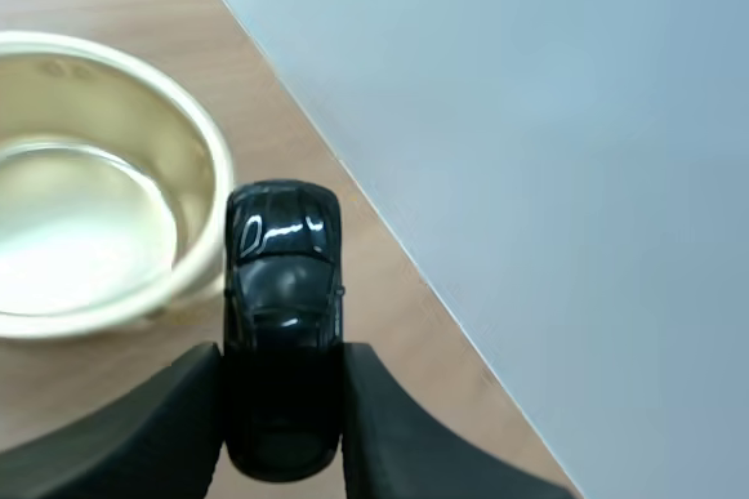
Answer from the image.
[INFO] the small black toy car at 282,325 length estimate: 7 cm
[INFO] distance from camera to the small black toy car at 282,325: 10 cm
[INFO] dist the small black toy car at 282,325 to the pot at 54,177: 24 cm
